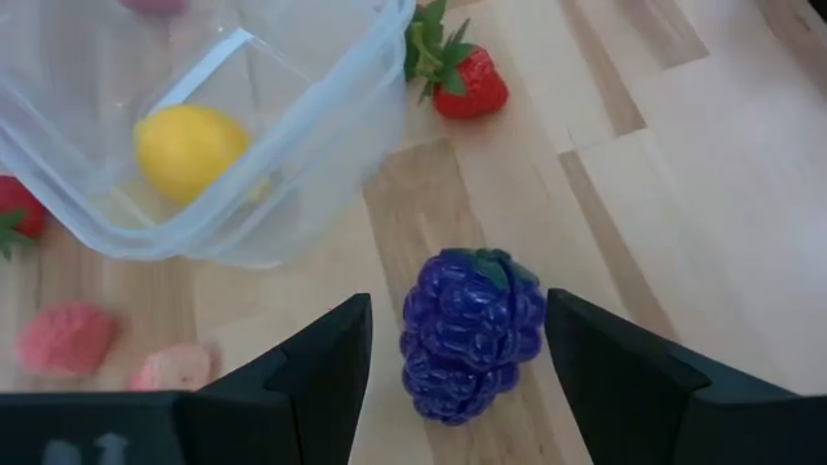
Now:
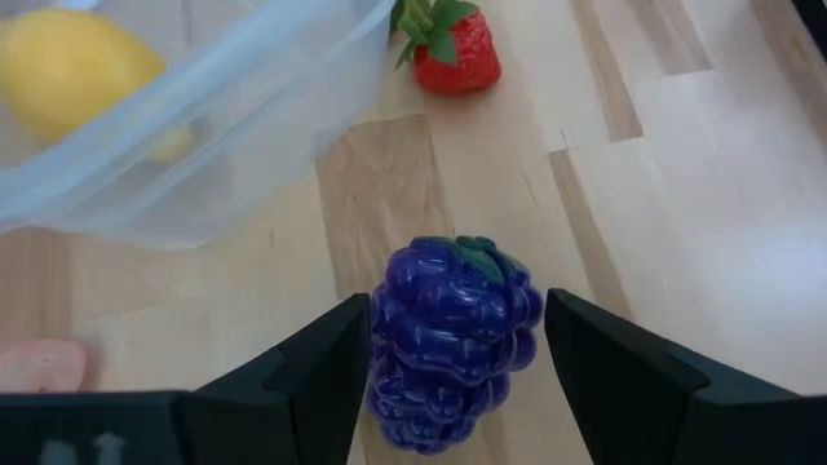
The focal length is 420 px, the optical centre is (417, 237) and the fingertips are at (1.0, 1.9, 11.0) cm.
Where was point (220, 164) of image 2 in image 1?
[292, 200]
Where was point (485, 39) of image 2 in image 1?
[487, 70]
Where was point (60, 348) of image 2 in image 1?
[191, 350]
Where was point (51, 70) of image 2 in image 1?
[173, 151]
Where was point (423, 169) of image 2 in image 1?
[451, 184]
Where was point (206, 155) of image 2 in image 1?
[282, 194]
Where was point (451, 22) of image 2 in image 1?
[457, 61]
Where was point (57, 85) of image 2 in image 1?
[178, 161]
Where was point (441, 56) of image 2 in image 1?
[452, 89]
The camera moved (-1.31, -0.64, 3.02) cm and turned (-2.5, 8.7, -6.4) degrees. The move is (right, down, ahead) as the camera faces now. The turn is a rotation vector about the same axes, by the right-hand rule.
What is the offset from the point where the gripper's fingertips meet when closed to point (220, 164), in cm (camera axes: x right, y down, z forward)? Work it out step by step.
Match in image 1: (292, 200)
Lens distortion: small
Without the rotation = (292, 200) rotated by (2.5, -8.7, 6.4) degrees = (224, 160)
Parallax in x = 224 − 220 = 4 px, too small to triangulate
Depth by eye ≈ 10.8 cm
Right of the camera = (x − centre x) × depth / focal length = (220 − 417) × 10.8 / 420 = -5.1 cm
Down from the camera = (y − centre y) × depth / focal length = (164 − 237) × 10.8 / 420 = -1.9 cm
Offset = (right, down, depth) − fingertips = (-5.1, -1.9, 10.8) − (1.0, 1.9, 11.0) = (-6.1, -3.8, -0.2) cm
Would the fingertips close on that exact spot? no
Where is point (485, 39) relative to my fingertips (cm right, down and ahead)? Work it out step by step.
Match in image 1: (487, 70)
Lens distortion: small
Without the rotation = (487, 70) rotated by (2.5, -8.7, 6.4) degrees = (443, 57)
Parallax in x = 443 − 485 = -42 px
Pixels from centre = 443 − 417 = 26 px
Depth = (focal length × move right − pixels from centre × move ahead) / parallax = (420 × (-1.31) − 26 × 3.02) / (-42) = (-550.2 − 78.52) / (-42) = -628.72 / (-42) = 15.0 cm
Right of the camera = (x − centre x) × depth / focal length = (485 − 417) × 15.0 / 420 = 2.4 cm
Down from the camera = (y − centre y) × depth / focal length = (39 − 237) × 15.0 / 420 = -7.1 cm
Offset = (right, down, depth) − fingertips = (2.4, -7.1, 15.0) − (1.0, 1.9, 11.0) = (1.4, -9.0, 4.0) cm
Would the fingertips close on that exact spot? no
